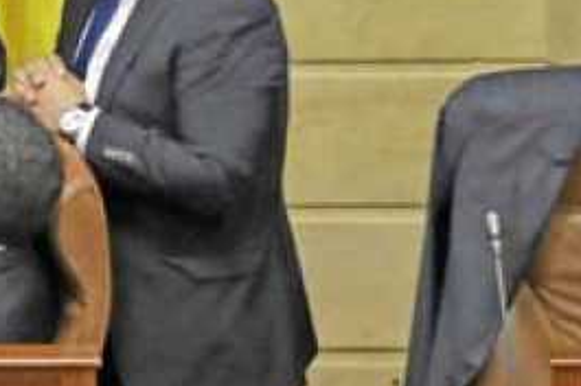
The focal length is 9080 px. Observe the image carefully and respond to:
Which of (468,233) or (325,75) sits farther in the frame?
(325,75)

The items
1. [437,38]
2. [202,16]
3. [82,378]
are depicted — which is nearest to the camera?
[82,378]

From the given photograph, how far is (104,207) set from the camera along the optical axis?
560 inches

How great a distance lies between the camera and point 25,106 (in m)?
14.0

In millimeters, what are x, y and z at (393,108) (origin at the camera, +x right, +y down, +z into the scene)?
(237, -194, 20865)

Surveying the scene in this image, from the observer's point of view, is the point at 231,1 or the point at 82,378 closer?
the point at 82,378

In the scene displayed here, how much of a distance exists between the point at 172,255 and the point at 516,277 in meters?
0.57

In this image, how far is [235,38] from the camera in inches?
570

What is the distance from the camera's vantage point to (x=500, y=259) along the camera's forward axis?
14595 mm

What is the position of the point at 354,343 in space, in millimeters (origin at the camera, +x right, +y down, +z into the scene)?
(147, 347, 20993)

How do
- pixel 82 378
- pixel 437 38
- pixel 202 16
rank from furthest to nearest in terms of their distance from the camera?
pixel 437 38 → pixel 202 16 → pixel 82 378

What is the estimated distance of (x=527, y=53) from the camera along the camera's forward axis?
2071 cm

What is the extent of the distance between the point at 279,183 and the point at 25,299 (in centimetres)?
146

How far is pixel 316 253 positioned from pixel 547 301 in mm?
6240

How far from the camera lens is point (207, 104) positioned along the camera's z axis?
14398 millimetres

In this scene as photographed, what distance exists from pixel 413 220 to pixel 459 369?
6308mm

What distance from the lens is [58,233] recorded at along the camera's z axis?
1368cm

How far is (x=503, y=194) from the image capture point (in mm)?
14625

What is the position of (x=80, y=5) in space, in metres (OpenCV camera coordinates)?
(-0.35, -0.31, 14.99)

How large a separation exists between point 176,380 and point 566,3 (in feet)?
21.2

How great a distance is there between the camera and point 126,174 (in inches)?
561

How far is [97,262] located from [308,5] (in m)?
7.04

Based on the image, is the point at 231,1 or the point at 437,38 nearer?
the point at 231,1
